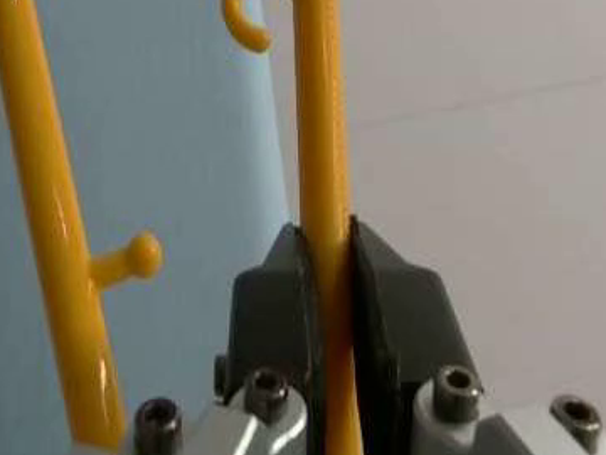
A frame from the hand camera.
the surface at (68, 96) depth estimate (cm) ... 61
the surface at (324, 71) depth (cm) ... 14
the surface at (300, 442) observed depth (cm) ... 8
estimated depth of the surface at (379, 42) (cm) ... 78
the surface at (10, 246) to the surface at (300, 442) dist (cm) ... 57
